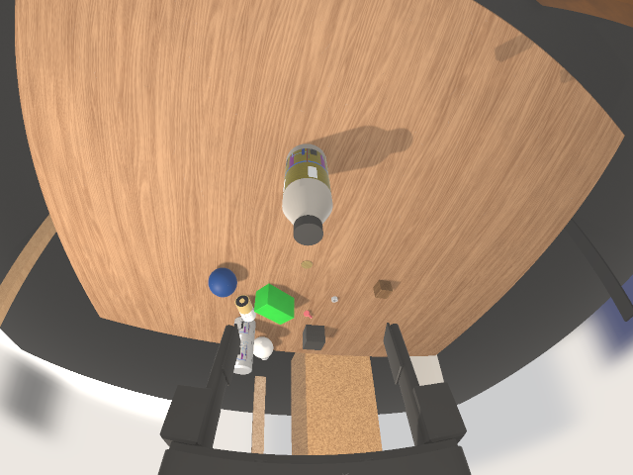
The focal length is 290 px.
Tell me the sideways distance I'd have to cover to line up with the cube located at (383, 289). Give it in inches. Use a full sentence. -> Centering the tool tip on the cube located at (383, 289) calls for a sideways translation of 5.7 in right.
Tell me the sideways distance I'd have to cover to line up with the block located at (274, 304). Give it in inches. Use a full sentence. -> Centering the tool tip on the block located at (274, 304) calls for a sideways translation of 2.9 in left.
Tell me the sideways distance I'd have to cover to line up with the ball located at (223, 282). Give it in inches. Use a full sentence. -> Centering the tool tip on the ball located at (223, 282) calls for a sideways translation of 6.3 in left.
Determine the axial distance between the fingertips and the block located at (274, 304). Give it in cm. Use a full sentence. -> Along the gripper's pointing direction, the block located at (274, 304) lies ahead of the fingertips by 34.1 cm.
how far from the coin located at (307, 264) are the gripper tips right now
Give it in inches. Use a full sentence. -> The separation between the fingertips and the coin located at (307, 264) measures 15.6 in.
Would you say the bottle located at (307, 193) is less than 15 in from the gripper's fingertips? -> yes
